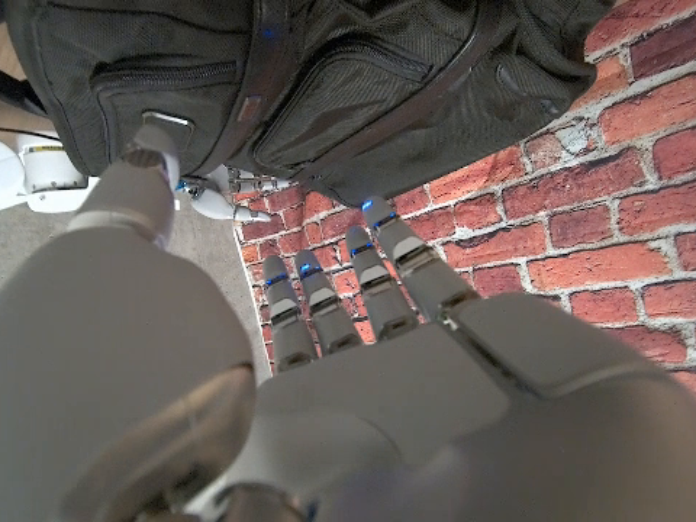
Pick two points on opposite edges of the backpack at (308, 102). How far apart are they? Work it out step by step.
Physical span ≈ 46.7 cm
Endpoints: (6, 102), (572, 102)
Apparent span = 572 - 6 = 566 px
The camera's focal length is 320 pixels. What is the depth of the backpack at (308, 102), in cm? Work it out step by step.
Depth = focal length * physical span / apparent span = 320 * 46.7 / 566 = 26.4 cm
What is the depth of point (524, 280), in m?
0.631
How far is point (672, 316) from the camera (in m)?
0.514
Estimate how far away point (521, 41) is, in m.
0.232
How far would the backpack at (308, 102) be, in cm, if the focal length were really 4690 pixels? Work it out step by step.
Depth = focal length * physical span / apparent span = 4690 * 46.7 / 566 = 387.0 cm
